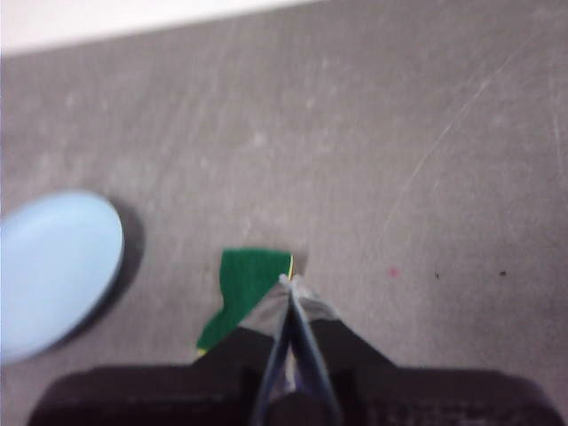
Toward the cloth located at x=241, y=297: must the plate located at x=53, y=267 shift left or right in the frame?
right
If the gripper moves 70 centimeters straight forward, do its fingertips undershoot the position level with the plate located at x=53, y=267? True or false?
false
